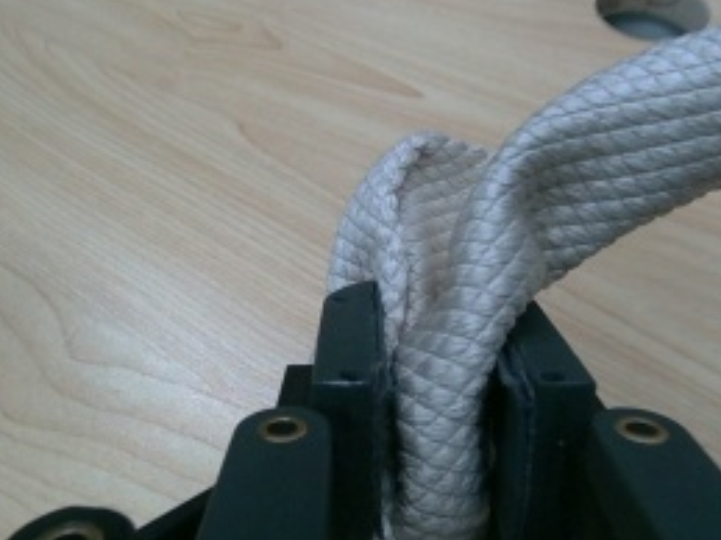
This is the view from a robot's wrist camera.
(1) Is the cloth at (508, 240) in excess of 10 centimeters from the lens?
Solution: no
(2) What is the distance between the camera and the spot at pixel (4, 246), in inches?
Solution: 8.6 inches
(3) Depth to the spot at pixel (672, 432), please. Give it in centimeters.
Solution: 6.8 centimeters
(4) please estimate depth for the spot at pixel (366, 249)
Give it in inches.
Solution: 3.8 inches
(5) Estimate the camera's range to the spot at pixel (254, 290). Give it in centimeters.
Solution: 20.1 centimeters
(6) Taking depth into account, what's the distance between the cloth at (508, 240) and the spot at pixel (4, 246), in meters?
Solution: 0.201 meters
